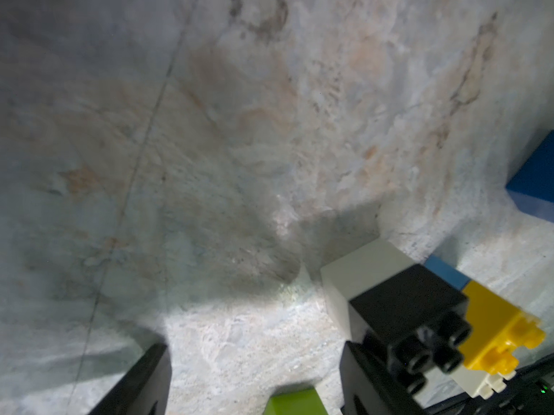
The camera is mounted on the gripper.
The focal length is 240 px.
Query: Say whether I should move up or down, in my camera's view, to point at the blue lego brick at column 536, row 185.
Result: Should be up.
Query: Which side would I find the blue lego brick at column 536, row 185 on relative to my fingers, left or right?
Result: Going by the photo, right.
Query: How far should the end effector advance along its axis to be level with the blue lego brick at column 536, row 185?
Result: Looks like 1.8 inches.
